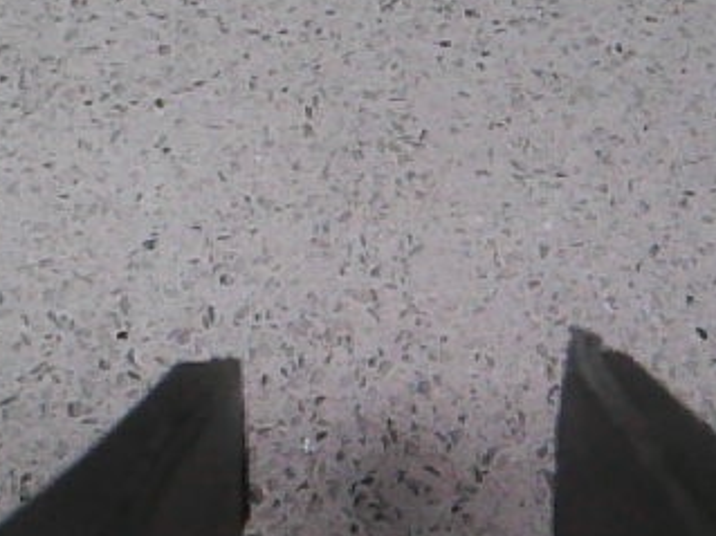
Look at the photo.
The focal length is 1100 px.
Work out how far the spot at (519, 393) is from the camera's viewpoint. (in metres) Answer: 0.217m from the camera.
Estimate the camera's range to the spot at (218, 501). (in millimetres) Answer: Estimated at 108mm.
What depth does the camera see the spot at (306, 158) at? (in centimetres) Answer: Roughly 23.3cm from the viewpoint.
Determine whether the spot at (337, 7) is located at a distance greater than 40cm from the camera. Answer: no
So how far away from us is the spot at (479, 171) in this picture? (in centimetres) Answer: The depth is 23.5cm.
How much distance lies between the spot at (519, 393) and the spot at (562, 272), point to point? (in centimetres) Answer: Somewhere around 2.8cm.
